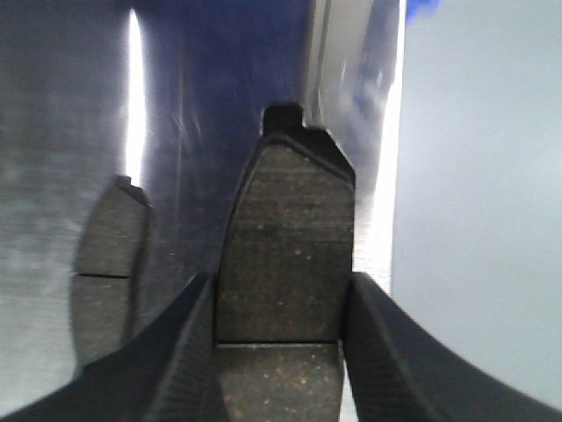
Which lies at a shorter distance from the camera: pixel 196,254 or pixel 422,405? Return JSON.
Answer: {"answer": "pixel 422,405"}
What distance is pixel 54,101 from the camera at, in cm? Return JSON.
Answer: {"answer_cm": 29.0}
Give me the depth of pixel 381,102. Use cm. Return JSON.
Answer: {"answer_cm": 29.6}
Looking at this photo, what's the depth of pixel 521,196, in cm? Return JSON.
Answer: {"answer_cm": 107.3}
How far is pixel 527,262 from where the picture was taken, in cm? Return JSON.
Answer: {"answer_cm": 105.8}
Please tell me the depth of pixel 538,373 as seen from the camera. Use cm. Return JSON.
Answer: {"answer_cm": 103.5}
